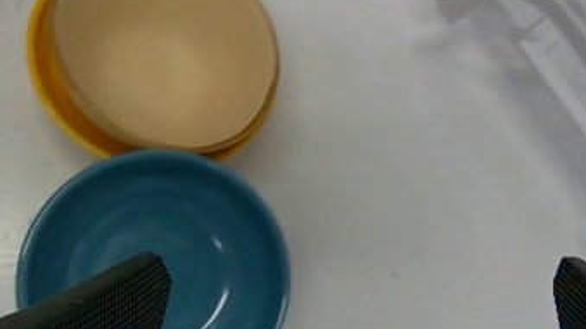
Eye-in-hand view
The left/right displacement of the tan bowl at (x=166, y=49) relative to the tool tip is 12.1 cm left.
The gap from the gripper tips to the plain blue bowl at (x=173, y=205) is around 20.7 cm.
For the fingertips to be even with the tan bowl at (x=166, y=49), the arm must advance 22.1 cm.
